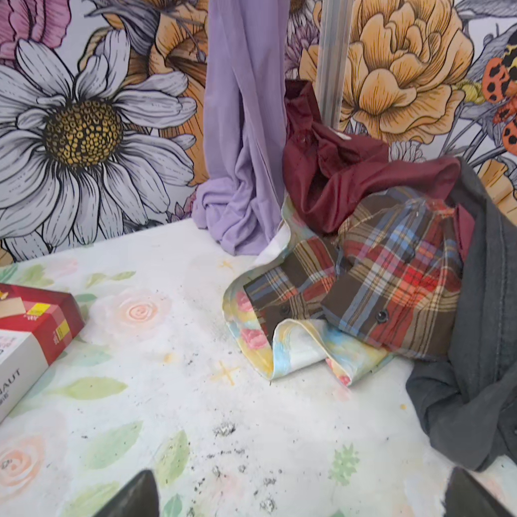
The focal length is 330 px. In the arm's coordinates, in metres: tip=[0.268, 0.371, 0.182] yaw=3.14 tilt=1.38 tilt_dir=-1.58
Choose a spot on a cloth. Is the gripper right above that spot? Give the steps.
Cloth: pixel (236, 208)
Spot straight below the gripper: below the picture
Offset right in the picture ≈ -0.082 m
Offset up in the picture ≈ 0.409 m
Picture right, in the arm's axes = (cos(yaw), sin(yaw)) = (cos(3.14), sin(3.14)) = (-1.000, 0.002)
Picture up, in the arm's axes = (-sin(yaw), cos(yaw)) = (-0.002, -1.000)
Move = offset right * picture right + offset up * picture up = -0.082 * (-1.000, 0.002) + 0.409 * (-0.002, -1.000) = (0.081, -0.409) m
Goal = tip + move = (0.268, 0.371) + (0.081, -0.409) = (0.349, -0.038) m
Distance to move = sqrt(0.081^2 + (-0.409)^2) = 0.417 m
Lined up (within 0.02 m)? 0.417 >= 0.02, so no
